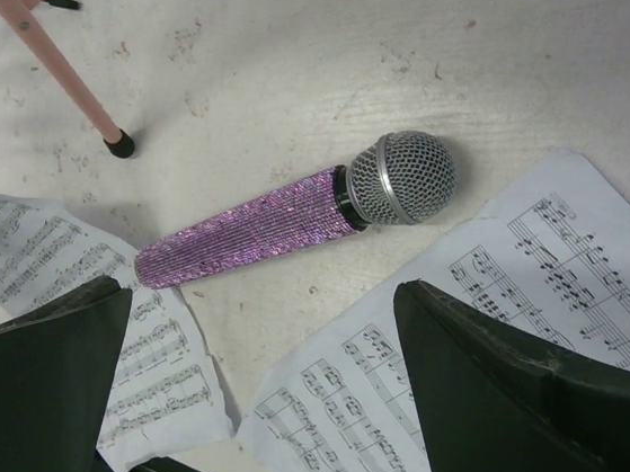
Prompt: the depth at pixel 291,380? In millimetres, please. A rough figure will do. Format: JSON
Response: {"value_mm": 350}

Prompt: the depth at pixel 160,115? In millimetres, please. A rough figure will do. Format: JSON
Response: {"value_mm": 377}

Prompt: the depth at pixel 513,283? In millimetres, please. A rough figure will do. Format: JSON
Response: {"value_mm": 274}

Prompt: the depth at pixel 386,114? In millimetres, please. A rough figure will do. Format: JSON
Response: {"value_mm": 295}

